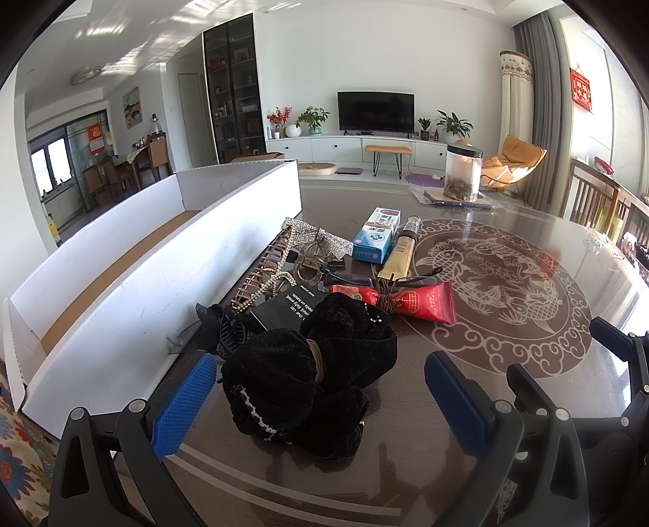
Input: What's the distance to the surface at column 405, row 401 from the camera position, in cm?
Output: about 16.8 centimeters
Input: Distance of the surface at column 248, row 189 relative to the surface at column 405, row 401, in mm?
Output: about 281 millimeters
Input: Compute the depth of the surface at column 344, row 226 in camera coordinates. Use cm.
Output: about 39.7 centimeters
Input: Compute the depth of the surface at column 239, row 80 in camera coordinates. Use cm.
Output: about 230.1 centimeters
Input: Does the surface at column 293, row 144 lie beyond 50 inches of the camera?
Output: yep
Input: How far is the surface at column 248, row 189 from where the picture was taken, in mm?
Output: about 284 millimeters
